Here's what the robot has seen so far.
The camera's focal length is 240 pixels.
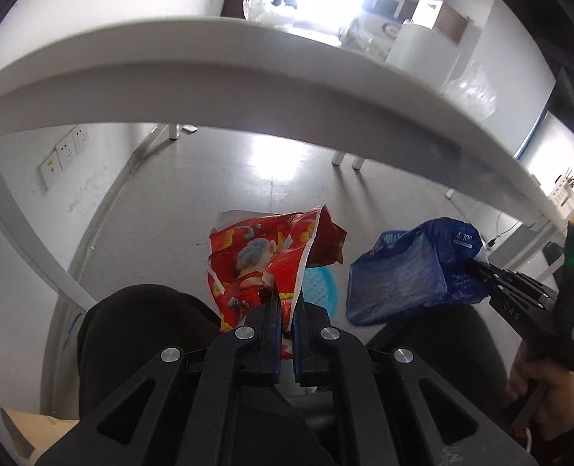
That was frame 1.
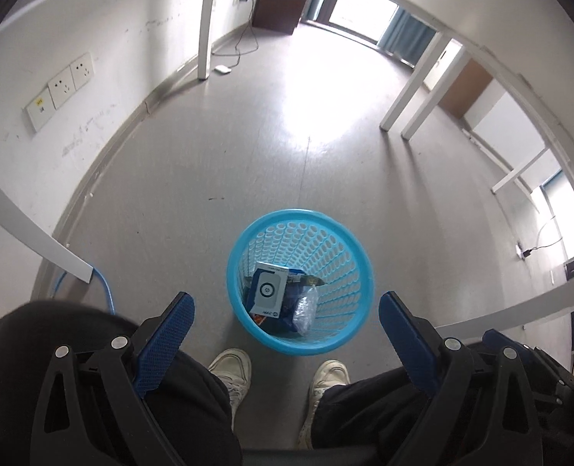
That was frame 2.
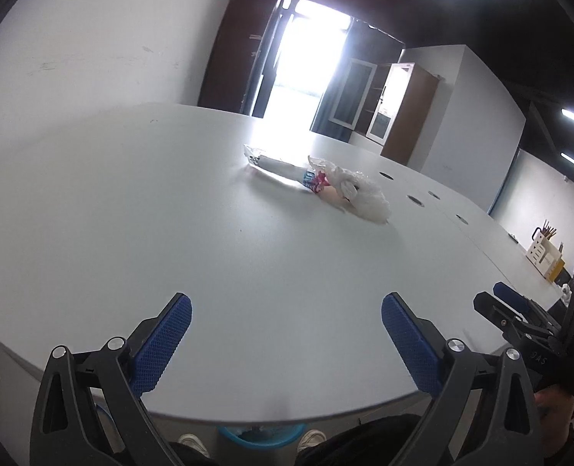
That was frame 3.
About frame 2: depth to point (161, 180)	709 mm
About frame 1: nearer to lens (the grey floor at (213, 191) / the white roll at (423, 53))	the white roll
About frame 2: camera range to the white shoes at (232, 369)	477 mm
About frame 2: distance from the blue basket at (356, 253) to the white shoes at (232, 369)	387 mm
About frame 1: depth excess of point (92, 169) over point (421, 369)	572 mm
